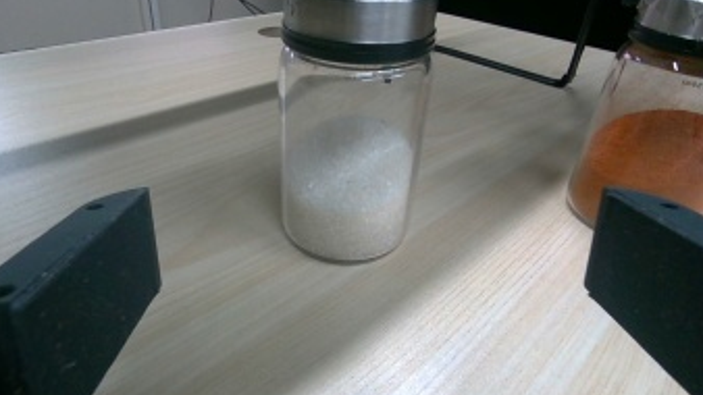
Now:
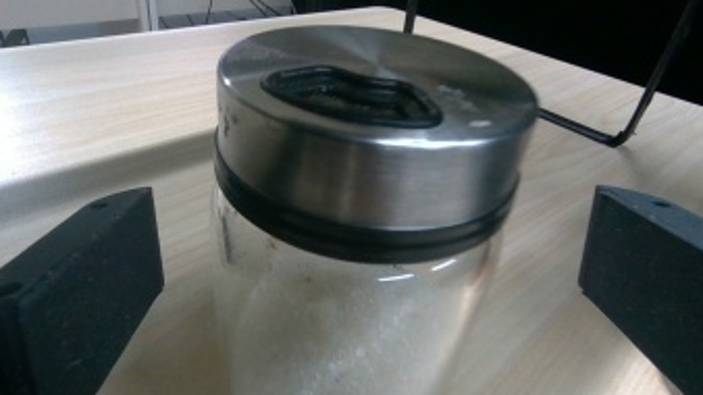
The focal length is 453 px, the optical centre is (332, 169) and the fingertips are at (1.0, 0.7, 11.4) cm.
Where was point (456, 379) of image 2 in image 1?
[412, 220]
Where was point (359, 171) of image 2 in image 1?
[354, 14]
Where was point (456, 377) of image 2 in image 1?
[412, 219]
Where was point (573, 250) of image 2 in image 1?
[516, 148]
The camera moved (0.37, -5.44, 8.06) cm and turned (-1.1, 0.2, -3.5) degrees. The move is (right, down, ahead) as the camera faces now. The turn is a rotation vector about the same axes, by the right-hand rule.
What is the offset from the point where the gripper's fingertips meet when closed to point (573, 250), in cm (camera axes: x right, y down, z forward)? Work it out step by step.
In image 1: (516, 148)
Lens distortion: small
Without the rotation = (516, 148) rotated by (1.1, -0.2, 3.5) degrees = (516, 151)
Shift in y = 151 - 250 = -99 px
Pixels from centre = 151 - 169 = -18 px
Depth = (focal length * move down - pixels from centre * move ahead) / shift = (453 * (-5.44) - (-18) * 8.06) / (-99) = (-2464.32 - (-145.08)) / (-99) = -2319.24 / (-99) = 23.4 cm
Right of the camera = (x - centre x) * depth / focal length = (573 - 332) * 23.4 / 453 = 12.4 cm
Down from the camera = (y - centre y) * depth / focal length = (250 - 169) * 23.4 / 453 = 4.2 cm
From the fingertips = (right, down, depth) - fingertips = (12.4, 4.2, 23.4) - (1.0, 0.7, 11.4) = (11.4, 3.5, 12.0) cm
If I closed now, would that point be between the fingertips? no
